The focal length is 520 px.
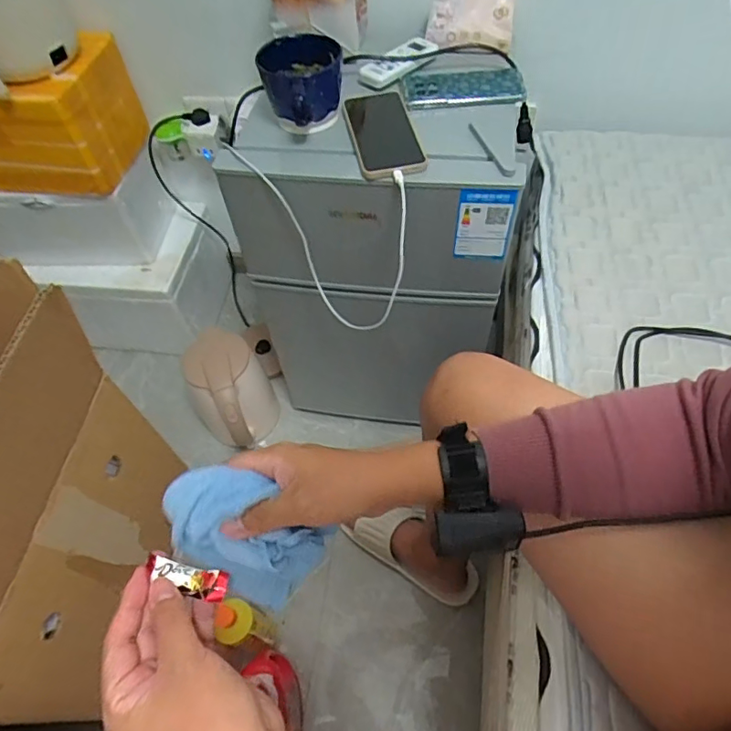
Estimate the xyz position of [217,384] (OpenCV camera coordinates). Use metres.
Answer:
(-0.275, 0.035, 0.961)

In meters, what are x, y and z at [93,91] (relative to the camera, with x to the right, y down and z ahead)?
(-0.474, -0.477, 0.905)

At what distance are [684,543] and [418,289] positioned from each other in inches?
18.26

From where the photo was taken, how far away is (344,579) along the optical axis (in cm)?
95.8

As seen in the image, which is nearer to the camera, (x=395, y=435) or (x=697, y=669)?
(x=697, y=669)

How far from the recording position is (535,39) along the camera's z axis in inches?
36.49

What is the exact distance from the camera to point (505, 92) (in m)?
0.706

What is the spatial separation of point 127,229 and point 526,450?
3.147ft

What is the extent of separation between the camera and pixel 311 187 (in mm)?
640

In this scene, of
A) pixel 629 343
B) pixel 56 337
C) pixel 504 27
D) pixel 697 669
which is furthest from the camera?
pixel 504 27

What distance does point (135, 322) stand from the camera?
123.4 centimetres

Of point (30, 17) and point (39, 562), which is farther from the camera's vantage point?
point (30, 17)

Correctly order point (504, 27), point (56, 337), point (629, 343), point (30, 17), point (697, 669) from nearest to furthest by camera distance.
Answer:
point (56, 337), point (697, 669), point (629, 343), point (504, 27), point (30, 17)

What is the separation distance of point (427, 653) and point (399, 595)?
0.103 meters

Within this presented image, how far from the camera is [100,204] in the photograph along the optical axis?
0.987 meters

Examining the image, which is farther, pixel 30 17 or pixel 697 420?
pixel 30 17

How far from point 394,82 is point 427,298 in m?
0.309

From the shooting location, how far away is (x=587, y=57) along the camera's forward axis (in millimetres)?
1006

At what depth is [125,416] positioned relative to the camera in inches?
19.33

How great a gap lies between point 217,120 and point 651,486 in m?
0.979

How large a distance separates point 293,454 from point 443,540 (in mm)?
133

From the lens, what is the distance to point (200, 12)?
998 mm

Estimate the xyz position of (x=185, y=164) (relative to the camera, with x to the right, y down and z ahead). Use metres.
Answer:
(-0.391, -0.439, 1.132)
